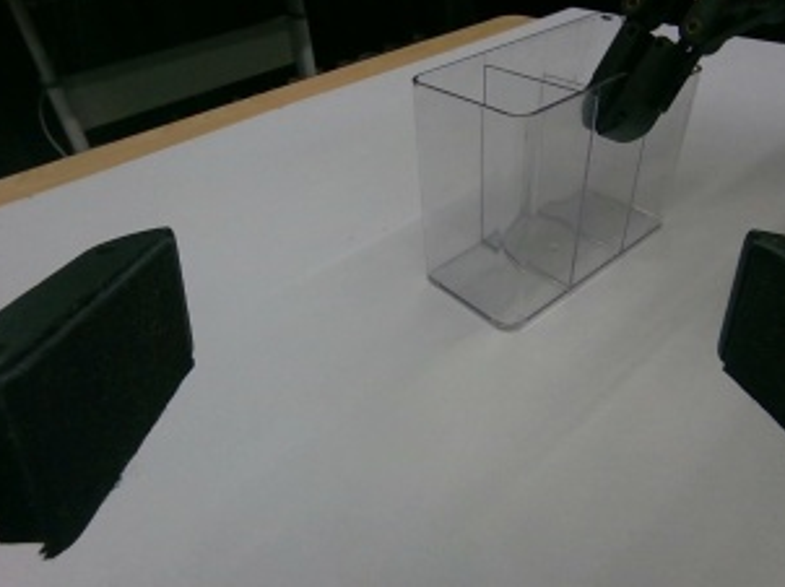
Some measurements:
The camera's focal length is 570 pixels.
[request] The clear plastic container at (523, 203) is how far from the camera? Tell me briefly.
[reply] The camera is separated from the clear plastic container at (523, 203) by 8.7 inches.
